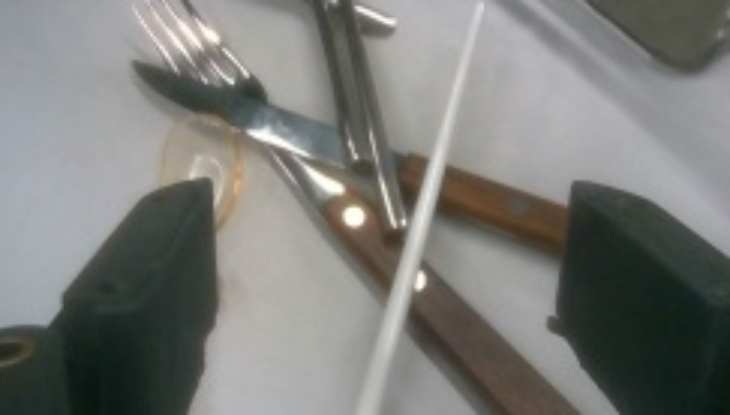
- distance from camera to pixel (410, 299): 180 millimetres
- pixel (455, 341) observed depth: 177 millimetres
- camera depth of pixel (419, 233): 187 millimetres
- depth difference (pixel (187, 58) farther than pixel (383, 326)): 63 millimetres
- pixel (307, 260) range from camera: 200 millimetres
